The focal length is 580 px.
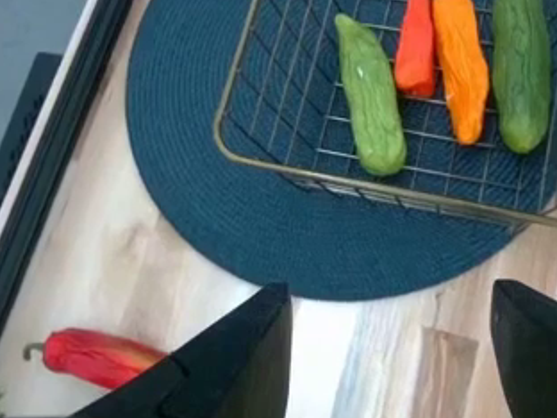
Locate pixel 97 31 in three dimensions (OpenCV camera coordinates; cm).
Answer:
(-15.6, -15.5, 52.0)

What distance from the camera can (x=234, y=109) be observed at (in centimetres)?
48.3

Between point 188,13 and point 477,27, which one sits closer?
point 477,27

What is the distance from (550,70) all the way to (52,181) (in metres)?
0.41

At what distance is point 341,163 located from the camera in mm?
449

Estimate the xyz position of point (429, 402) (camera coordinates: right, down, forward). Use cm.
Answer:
(10.5, 13.4, 39.2)

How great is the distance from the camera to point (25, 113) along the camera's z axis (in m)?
0.87

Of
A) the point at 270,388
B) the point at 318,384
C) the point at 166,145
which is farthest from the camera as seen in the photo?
the point at 166,145

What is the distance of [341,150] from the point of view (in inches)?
17.79

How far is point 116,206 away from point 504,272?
12.18 inches

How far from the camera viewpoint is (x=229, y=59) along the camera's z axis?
49.6 cm

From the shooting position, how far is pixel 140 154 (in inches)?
19.36

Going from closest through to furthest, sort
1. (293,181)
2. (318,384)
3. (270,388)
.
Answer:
(270,388), (318,384), (293,181)

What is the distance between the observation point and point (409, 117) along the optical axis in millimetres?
446

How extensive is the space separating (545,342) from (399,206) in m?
0.35

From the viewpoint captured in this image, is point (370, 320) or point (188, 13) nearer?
point (370, 320)

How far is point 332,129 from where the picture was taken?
1.506 ft

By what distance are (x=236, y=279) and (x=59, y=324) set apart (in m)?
0.15

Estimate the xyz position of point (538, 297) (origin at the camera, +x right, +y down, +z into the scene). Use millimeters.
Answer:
(44, 15, 94)

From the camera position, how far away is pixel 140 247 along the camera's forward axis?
1.557 feet

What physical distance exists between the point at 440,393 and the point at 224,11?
35.9cm

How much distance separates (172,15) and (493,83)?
284mm

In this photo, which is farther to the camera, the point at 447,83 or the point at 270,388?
the point at 447,83
